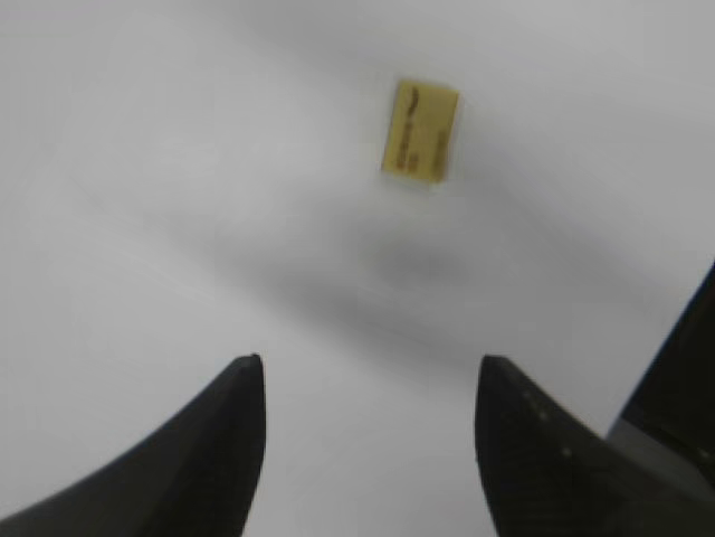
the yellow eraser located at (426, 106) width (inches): 0.8
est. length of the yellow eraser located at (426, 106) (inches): 1.2
